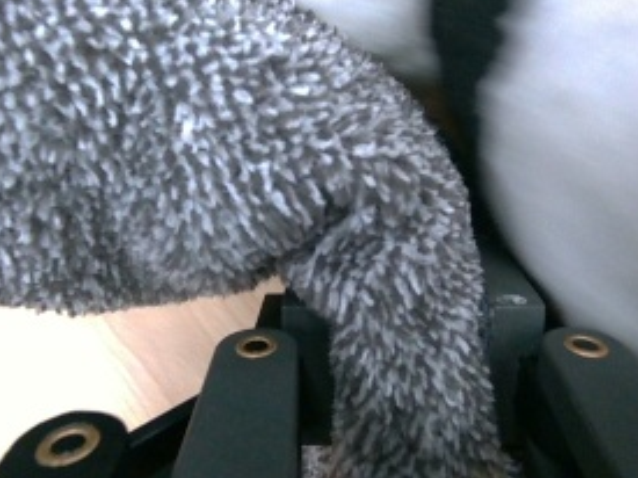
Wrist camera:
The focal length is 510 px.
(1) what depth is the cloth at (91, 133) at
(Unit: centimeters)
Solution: About 6.9 cm.
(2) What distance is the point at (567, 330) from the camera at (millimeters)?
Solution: About 74 mm.
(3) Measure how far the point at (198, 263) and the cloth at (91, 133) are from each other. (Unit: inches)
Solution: About 0.9 in.
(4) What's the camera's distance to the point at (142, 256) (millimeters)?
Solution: About 76 mm.
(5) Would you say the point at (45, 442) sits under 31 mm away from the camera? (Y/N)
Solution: N.
